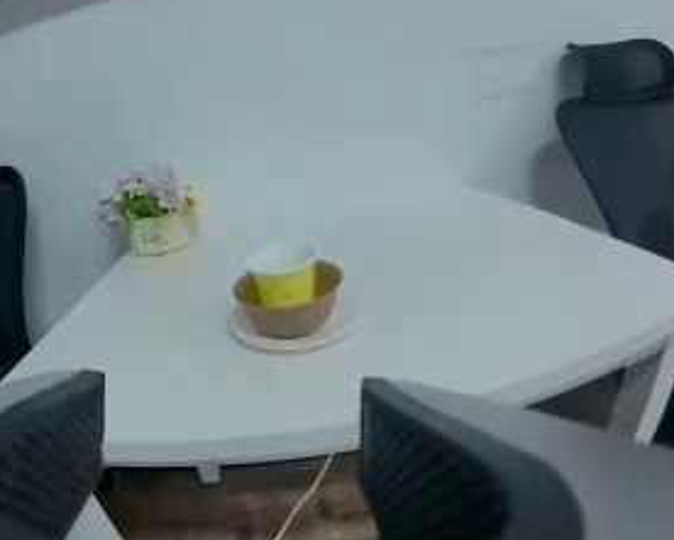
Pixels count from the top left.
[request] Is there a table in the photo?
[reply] Yes, there is.
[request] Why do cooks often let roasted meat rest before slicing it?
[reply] Resting helps the meat keep more of its juices when it is cut.
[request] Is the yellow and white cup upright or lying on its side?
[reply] The cup is upright.
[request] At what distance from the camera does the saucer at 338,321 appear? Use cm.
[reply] 40.5 centimeters
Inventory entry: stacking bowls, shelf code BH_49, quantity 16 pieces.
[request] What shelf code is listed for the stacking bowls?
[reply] The shelf code is BH_49.
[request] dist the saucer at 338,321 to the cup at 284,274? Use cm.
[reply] 8.4 centimeters
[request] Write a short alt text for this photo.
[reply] A robot gripper reaches toward a white table with stacked dishes and a pot of flowers.
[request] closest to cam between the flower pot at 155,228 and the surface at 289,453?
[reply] The surface at 289,453
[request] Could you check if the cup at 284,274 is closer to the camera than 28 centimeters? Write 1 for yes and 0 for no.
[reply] 0
